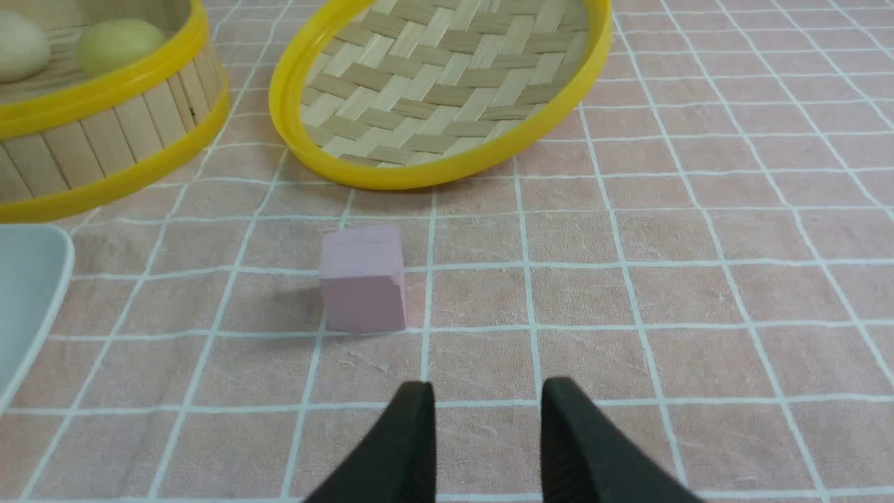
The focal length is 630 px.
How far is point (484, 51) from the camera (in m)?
0.424
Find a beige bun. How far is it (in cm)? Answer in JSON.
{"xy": [17, 45], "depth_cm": 45.5}
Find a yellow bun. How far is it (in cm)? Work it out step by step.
Location: (119, 42)
Edges: (79, 60), (153, 25)
Apparent span = √((153 − 79)² + (60 − 25)²) = 82 px
True span ≈ 5.0 cm
Depth = focal length × true span / apparent span = 630 × 5.0 / 82 = 38.4 cm
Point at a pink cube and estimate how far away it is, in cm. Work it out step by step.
Location: (364, 279)
Edges: (357, 227), (366, 333)
Apparent span = √((366 − 357)² + (333 − 227)²) = 106 px
True span ≈ 4.8 cm
Depth = focal length × true span / apparent span = 630 × 4.8 / 106 = 28.5 cm
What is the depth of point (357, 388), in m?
0.264
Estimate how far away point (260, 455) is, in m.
0.243
